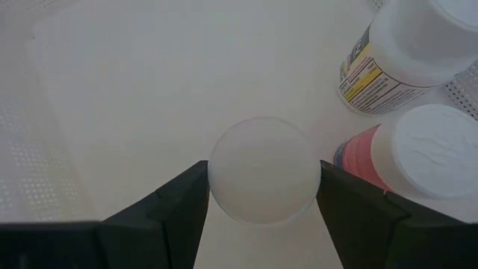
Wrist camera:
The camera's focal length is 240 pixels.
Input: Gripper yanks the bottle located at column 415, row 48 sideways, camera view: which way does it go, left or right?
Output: Left.
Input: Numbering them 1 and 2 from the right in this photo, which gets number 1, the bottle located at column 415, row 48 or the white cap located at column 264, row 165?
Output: The bottle.
